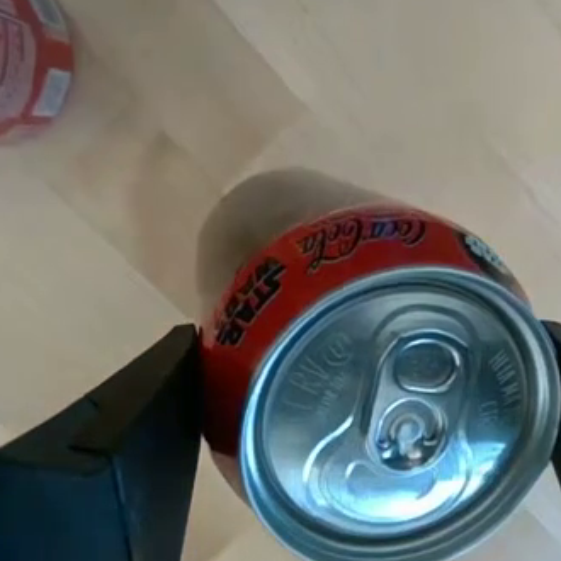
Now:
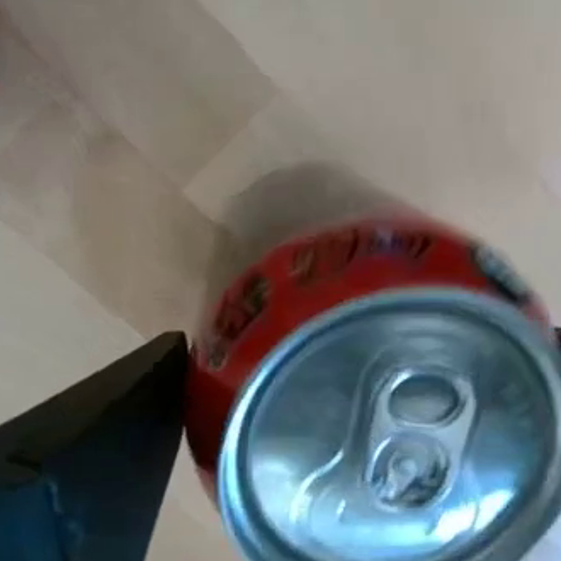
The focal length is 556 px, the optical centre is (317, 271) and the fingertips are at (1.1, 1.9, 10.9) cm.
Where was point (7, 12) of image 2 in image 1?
[88, 42]
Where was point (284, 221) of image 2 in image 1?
[304, 216]
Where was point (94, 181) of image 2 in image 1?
[149, 179]
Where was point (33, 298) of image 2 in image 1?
[94, 277]
